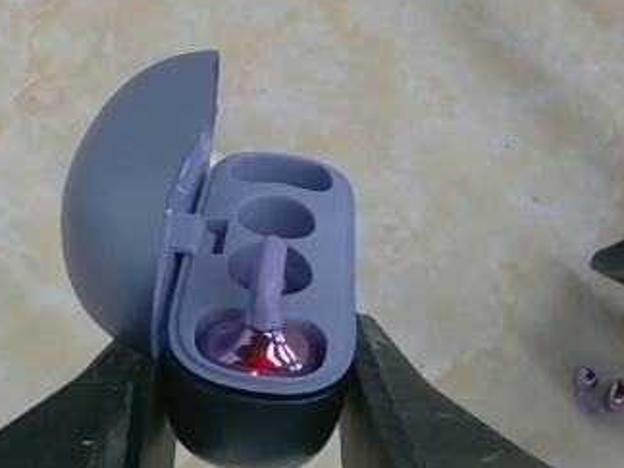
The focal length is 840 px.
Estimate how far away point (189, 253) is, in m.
0.120
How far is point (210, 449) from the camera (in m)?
0.116
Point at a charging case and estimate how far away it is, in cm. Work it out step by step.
Pixel: (170, 218)
Edges: (110, 98), (339, 415)
Apparent size = √((339 − 110)² + (415 − 98)²) = 391 px
True size ≈ 5.5 cm
Distance from the camera = focal length × true size ÷ apparent size = 840 × 5.5 ÷ 391 = 11.8 cm
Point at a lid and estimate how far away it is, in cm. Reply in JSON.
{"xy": [141, 158], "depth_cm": 10.9}
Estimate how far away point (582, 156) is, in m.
0.534
